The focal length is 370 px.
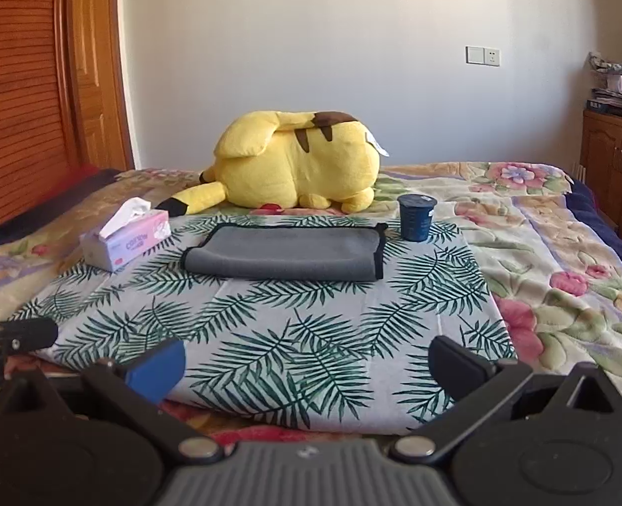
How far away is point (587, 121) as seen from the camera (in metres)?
1.348

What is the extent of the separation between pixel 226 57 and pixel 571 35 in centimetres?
173.8

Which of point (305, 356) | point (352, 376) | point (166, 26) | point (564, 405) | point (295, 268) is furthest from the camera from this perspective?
point (166, 26)

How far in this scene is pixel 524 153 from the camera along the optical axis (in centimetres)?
154.2

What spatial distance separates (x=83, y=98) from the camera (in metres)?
1.439

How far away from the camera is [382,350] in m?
0.356

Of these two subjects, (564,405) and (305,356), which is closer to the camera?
(564,405)

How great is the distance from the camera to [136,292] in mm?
458

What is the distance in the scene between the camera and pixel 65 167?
0.900m

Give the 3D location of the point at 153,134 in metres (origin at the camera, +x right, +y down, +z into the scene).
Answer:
(-0.889, -0.666, 1.872)

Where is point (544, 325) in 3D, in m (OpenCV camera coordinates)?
(0.295, 0.092, 0.392)

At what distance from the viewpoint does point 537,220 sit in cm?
69.2

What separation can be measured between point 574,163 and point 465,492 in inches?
79.39

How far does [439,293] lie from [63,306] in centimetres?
51.9

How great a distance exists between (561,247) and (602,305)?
0.647ft

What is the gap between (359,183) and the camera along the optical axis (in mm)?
765

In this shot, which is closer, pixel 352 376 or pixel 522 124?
pixel 352 376

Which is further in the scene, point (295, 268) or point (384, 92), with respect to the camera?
point (384, 92)

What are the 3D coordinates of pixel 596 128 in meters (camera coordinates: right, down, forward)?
(1.340, -0.581, 1.266)

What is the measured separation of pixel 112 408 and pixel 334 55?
175.6 cm

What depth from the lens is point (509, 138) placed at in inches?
60.32

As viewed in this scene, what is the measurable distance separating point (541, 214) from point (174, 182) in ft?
3.225

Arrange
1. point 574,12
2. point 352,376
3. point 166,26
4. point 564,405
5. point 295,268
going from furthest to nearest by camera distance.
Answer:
point 166,26
point 574,12
point 295,268
point 352,376
point 564,405
